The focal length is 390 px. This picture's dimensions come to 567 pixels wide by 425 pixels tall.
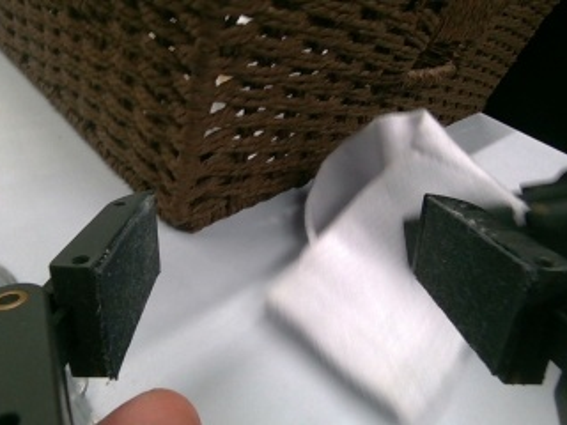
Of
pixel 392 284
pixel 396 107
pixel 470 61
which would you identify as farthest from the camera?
pixel 470 61

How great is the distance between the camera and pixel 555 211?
0.144m

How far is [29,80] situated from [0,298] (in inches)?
9.17

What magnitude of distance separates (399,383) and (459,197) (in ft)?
0.244

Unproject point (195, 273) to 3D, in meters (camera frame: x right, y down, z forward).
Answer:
(-0.037, 0.026, 0.161)

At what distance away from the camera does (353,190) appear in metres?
0.185

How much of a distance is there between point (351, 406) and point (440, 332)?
5.0 cm

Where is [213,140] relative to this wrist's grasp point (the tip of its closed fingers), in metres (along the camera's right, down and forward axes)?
(-0.028, -0.030, 0.039)

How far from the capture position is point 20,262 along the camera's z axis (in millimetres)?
140

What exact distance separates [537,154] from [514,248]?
35.5cm

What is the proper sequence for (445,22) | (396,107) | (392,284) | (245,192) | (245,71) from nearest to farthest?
(245,71) < (392,284) < (245,192) < (445,22) < (396,107)

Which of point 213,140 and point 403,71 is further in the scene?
point 403,71

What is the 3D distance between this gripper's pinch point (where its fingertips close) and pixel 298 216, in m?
0.098

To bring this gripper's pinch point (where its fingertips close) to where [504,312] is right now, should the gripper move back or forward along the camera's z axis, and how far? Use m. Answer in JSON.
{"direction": "back", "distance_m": 0.035}

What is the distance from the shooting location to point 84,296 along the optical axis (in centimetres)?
6.5

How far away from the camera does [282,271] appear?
17.6 cm

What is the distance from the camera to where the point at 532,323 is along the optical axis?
0.074m

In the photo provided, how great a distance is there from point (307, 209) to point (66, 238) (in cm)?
11.0

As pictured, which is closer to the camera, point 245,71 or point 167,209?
point 245,71

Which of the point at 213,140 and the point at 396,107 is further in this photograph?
the point at 396,107

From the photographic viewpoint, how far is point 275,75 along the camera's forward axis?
0.153 metres

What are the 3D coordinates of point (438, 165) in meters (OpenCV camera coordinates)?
(0.061, -0.019, 0.157)

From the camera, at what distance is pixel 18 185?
169 millimetres

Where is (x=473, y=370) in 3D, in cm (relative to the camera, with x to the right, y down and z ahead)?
(7.7, 6.5, 16.4)

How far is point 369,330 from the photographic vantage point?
0.155 m

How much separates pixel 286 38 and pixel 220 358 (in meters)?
0.119

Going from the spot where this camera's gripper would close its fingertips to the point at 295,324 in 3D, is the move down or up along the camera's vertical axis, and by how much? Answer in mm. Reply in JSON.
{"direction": "down", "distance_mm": 43}
